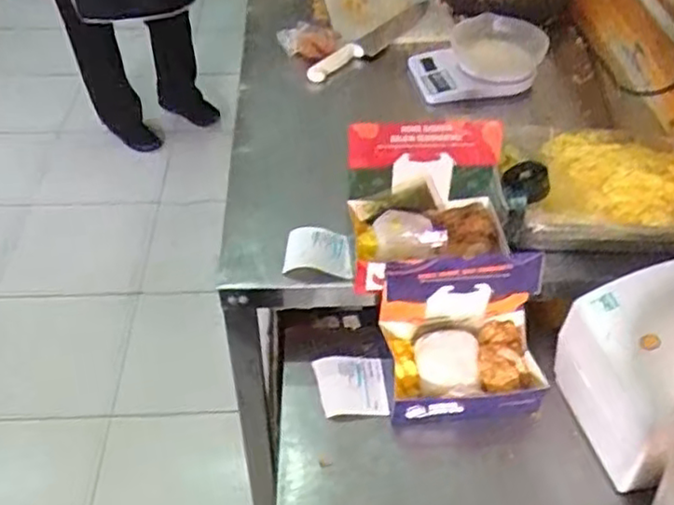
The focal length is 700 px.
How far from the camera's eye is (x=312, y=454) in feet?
2.51

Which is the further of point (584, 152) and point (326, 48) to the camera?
point (326, 48)

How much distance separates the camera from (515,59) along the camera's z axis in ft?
3.58

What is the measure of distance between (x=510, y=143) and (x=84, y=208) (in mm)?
1634

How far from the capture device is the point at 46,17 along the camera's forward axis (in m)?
2.34

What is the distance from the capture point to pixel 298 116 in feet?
3.77

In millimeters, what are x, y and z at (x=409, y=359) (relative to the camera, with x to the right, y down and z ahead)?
(86, 125, 814)

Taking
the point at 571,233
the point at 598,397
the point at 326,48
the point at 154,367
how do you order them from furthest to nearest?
the point at 154,367 → the point at 326,48 → the point at 571,233 → the point at 598,397

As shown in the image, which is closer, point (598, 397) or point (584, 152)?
point (598, 397)

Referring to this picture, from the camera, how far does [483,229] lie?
80.3cm

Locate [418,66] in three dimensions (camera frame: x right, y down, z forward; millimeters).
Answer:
(131, -299, 1122)

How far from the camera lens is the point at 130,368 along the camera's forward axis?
1.98 m

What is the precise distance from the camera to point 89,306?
192.7 cm

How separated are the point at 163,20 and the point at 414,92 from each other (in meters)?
1.22

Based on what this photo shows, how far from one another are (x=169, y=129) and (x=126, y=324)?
2.257ft

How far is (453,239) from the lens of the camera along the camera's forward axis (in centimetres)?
79.1

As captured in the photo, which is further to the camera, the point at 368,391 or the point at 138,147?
the point at 138,147

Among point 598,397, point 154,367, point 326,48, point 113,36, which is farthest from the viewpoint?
point 113,36

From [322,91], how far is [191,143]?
4.015 feet

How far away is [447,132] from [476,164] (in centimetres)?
5.8

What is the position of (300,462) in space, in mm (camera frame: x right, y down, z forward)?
(-40, 230, 757)

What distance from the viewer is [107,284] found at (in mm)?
2383

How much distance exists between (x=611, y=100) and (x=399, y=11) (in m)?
0.41
